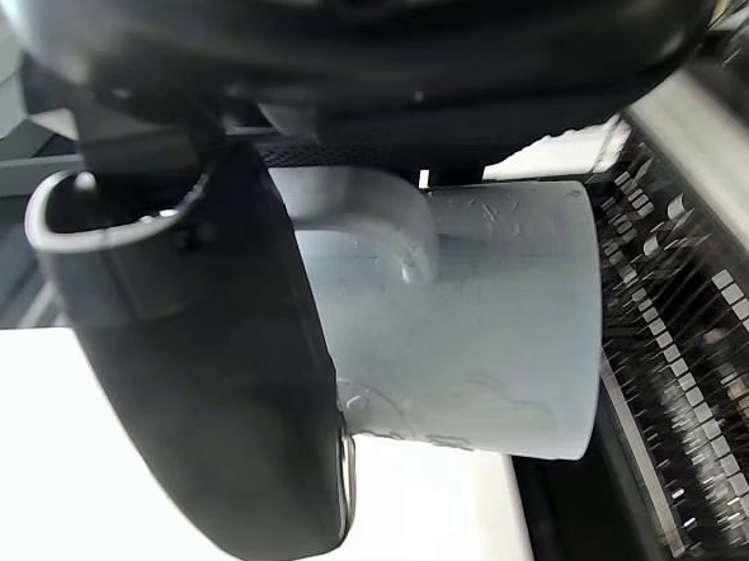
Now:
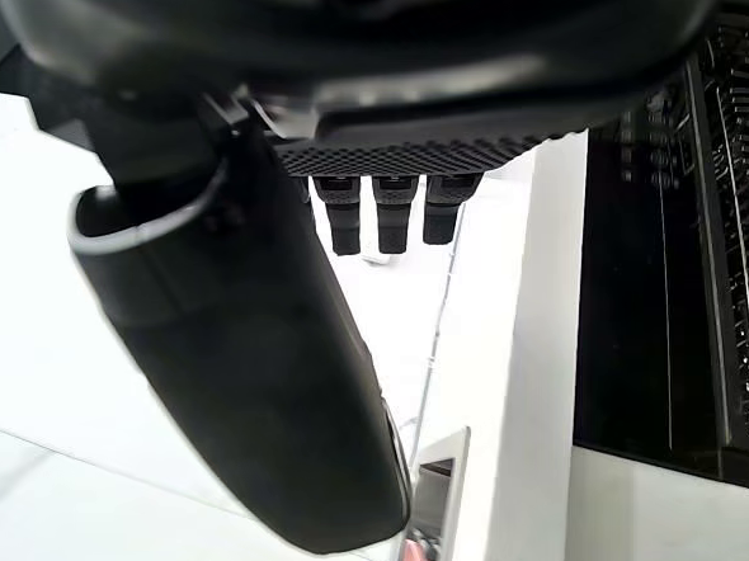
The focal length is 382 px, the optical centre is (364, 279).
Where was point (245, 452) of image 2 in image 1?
on the gripper
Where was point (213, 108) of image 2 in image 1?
on the gripper
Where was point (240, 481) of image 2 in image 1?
on the gripper
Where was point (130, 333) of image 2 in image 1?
on the gripper
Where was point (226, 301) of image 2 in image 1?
on the gripper
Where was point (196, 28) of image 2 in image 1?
on the gripper
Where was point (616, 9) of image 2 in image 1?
on the gripper
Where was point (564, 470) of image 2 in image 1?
out of view
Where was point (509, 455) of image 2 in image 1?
out of view
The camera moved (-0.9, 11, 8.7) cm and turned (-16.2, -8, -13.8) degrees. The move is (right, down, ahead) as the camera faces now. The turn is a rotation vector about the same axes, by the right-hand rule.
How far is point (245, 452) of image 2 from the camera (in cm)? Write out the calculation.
In image 1: it moves with the camera, so can't triangulate
Estimated depth ~ 6.2 cm
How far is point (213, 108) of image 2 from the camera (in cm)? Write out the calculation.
In image 1: it moves with the camera, so can't triangulate
Estimated depth ~ 4.9 cm
